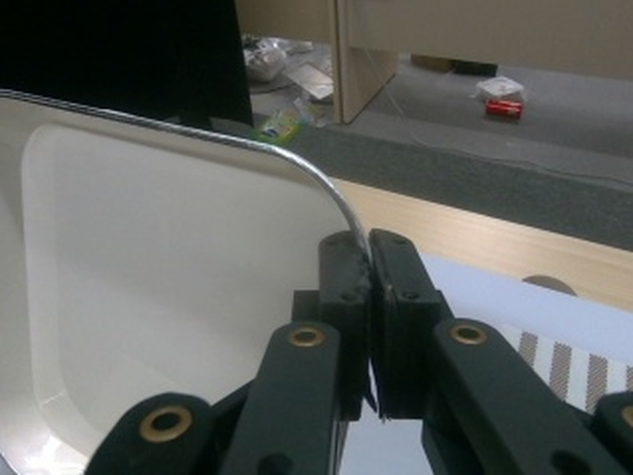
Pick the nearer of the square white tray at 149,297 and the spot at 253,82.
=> square white tray at 149,297
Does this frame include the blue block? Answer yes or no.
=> No
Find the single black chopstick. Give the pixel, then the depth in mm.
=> Not found
